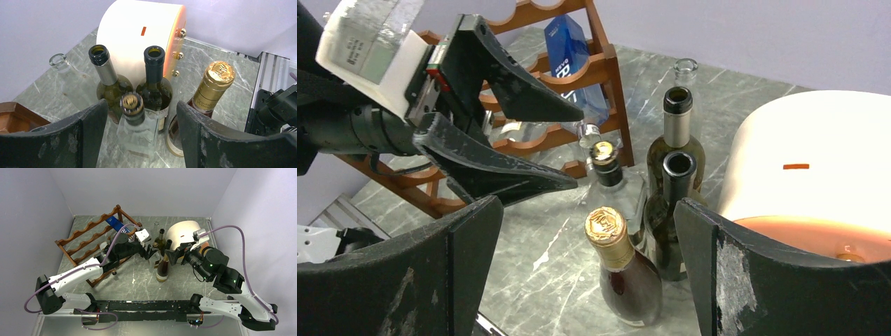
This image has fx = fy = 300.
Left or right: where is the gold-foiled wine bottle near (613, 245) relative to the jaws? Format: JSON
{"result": "right"}

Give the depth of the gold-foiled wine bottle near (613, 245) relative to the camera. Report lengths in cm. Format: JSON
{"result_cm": 21.0}

